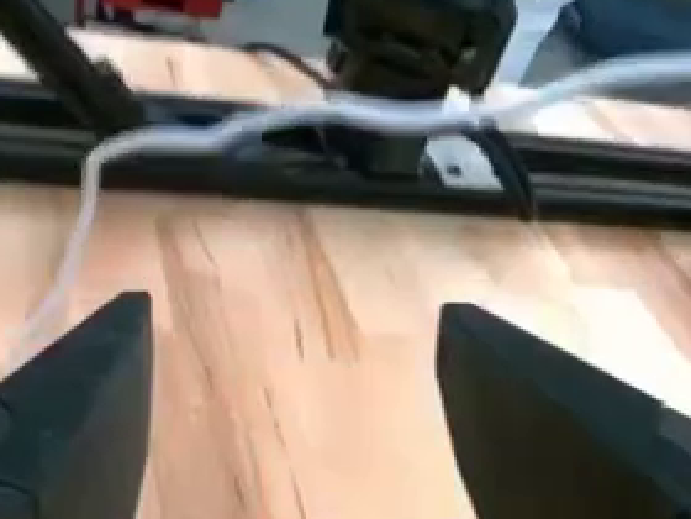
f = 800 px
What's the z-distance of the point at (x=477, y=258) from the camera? 44.7 cm
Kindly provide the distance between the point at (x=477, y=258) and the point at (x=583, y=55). 162.3 cm
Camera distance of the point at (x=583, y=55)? 192.4 cm
